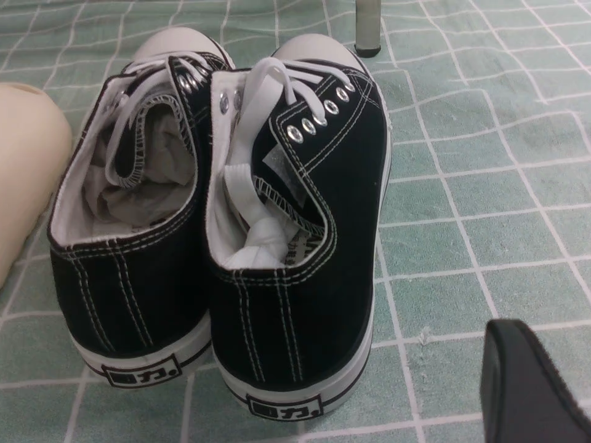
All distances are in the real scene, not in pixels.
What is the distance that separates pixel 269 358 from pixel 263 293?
1.14 inches

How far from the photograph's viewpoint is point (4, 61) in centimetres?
51.2

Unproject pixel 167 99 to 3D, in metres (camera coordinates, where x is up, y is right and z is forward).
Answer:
(0.059, -0.062, 0.275)

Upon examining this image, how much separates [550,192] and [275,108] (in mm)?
171

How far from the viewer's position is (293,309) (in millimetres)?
192

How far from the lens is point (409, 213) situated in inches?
12.47

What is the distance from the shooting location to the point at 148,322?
0.743 ft

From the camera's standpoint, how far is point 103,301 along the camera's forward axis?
21.7 cm

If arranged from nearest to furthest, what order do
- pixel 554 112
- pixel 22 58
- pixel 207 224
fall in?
pixel 207 224 < pixel 554 112 < pixel 22 58

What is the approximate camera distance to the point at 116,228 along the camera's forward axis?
287 mm

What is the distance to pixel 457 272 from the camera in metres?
0.280

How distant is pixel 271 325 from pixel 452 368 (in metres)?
0.095

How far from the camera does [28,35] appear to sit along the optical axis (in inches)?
21.68

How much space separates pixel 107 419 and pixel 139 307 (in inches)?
2.31

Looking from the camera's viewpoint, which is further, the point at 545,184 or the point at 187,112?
the point at 545,184

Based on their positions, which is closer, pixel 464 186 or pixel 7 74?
pixel 464 186

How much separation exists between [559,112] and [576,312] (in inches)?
6.86

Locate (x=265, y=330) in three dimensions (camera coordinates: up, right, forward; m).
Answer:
(-0.038, -0.010, 0.195)

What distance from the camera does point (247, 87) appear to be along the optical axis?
0.263 meters

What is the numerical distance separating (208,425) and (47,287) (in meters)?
0.126

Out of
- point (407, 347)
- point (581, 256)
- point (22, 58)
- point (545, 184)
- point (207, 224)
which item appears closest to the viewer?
point (207, 224)

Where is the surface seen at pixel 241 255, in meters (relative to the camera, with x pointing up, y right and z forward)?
(-0.013, -0.021, 0.222)

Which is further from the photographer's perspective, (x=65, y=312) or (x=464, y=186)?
(x=464, y=186)
